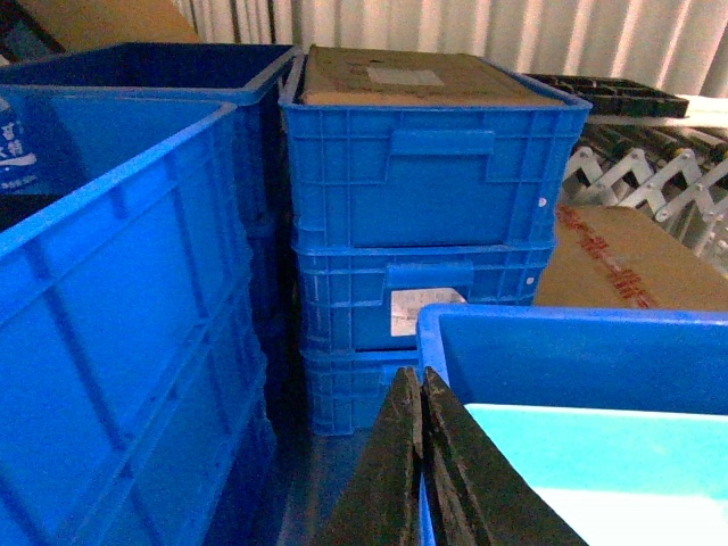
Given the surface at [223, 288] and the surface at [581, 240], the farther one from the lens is the surface at [581, 240].
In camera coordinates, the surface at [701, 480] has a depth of 16 in.
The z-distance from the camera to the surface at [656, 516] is 16 in.
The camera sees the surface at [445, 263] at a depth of 21 in.
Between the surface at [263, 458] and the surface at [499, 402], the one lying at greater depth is the surface at [263, 458].
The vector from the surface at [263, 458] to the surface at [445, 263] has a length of 14 in.
